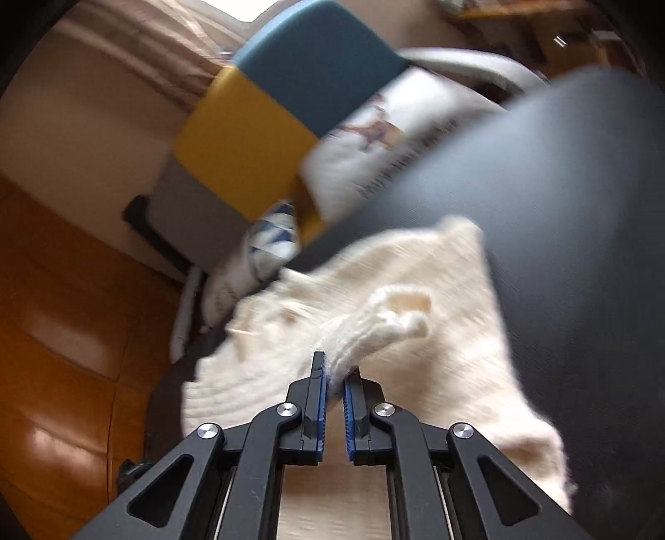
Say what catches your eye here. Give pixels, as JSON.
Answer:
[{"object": "black desk", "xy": [560, 187]}, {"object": "cream sweater", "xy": [415, 283]}]

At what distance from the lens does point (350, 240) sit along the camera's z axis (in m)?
0.286

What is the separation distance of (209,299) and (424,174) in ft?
2.693

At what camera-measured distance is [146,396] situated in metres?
0.957

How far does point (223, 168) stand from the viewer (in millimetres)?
740

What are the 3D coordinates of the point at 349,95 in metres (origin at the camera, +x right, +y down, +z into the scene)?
(0.053, -0.554, 0.576)

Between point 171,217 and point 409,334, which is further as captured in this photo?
point 171,217

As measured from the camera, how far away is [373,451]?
64 millimetres

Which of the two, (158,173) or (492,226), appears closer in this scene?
(492,226)

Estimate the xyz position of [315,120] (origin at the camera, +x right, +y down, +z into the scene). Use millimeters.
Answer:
(-47, -497, 633)

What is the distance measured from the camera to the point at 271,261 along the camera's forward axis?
26.02 inches

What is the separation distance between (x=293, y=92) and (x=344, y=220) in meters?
0.565

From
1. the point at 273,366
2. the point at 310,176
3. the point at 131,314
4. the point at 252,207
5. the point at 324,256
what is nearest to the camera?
the point at 273,366

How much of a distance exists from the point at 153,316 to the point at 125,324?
0.652 ft

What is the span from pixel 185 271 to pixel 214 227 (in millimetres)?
378

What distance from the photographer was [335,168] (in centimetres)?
56.2

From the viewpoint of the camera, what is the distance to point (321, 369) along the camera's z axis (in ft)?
0.367

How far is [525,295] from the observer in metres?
0.130
